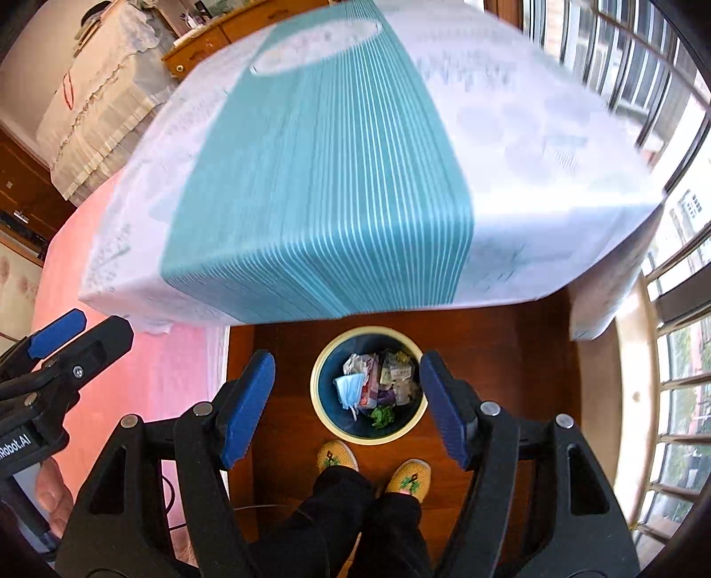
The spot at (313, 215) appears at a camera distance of 164 mm.
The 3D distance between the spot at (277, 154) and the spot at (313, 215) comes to 78 mm.
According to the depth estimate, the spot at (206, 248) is 183 mm from the camera.
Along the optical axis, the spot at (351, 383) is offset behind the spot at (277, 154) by 395 mm.
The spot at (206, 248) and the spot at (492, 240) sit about 192 mm from each other.
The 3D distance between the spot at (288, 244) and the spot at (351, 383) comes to 505 mm.
